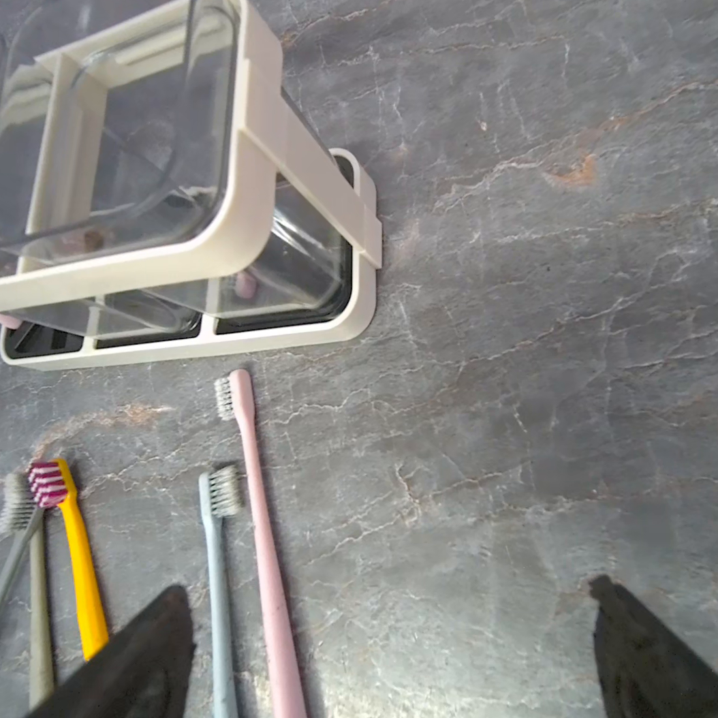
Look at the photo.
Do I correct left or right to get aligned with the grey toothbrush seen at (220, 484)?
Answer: left
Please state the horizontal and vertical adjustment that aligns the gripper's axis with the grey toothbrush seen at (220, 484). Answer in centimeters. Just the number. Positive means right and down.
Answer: [-8.0, 5.6]
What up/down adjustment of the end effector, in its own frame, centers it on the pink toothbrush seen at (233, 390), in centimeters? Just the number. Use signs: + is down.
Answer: 2.3
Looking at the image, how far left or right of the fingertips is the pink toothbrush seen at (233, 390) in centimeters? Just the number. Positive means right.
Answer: -7.5
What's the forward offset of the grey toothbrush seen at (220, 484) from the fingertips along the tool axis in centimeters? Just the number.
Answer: 10.2
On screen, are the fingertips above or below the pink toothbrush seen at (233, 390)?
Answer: below
